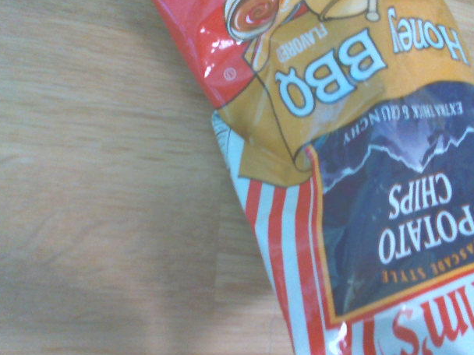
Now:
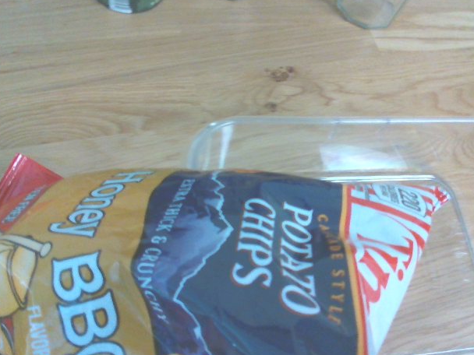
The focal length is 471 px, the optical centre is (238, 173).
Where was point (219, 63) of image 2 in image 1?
out of view
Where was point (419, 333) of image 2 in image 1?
out of view
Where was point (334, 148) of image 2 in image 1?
out of view
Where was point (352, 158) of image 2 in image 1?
out of view
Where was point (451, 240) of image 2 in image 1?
out of view
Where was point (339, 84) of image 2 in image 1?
out of view
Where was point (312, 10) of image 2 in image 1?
out of view
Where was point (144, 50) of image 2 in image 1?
out of view
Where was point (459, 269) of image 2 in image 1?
out of view
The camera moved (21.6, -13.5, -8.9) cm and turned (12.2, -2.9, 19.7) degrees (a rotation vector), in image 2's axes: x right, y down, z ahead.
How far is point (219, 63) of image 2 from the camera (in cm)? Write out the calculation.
Match in image 1: out of view, so can't triangulate
Depth ≈ 44.4 cm
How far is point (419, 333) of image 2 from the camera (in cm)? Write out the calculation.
Match in image 1: out of view, so can't triangulate
Depth ≈ 36.7 cm
